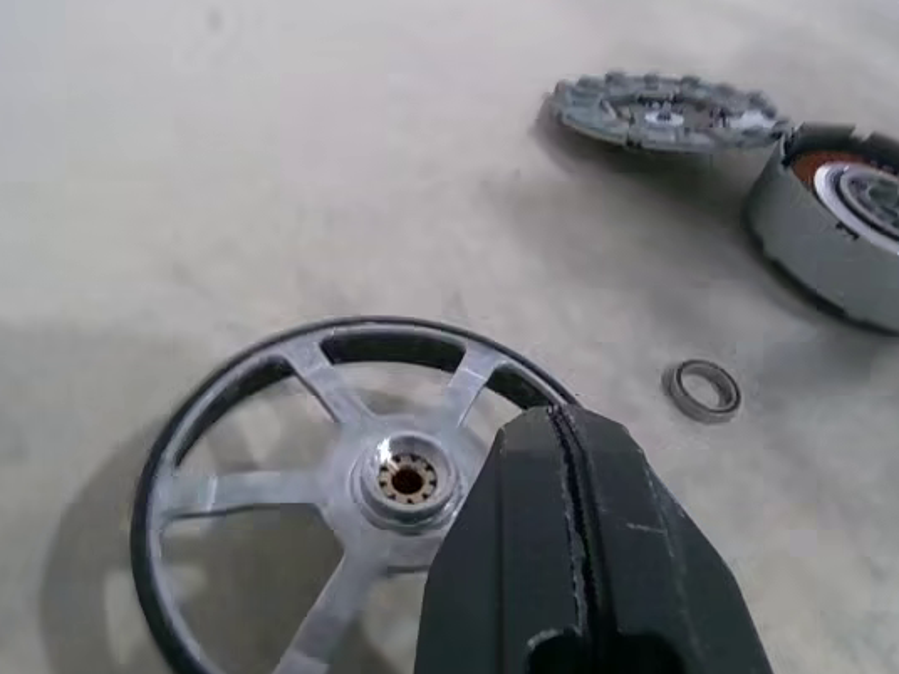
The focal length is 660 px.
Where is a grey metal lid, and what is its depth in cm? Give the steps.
Position in the image: (653, 113)
Edge pixels: (552, 108), (785, 119)
Apparent size = sqrt((785 - 552)**2 + (119 - 108)**2) = 233 px
Physical size ~ 8.8 cm
Distance from the camera = focal length * physical size / apparent size = 660 * 8.8 / 233 = 24.9 cm
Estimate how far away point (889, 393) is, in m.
0.199
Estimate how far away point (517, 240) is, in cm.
20.6
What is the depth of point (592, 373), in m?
0.176
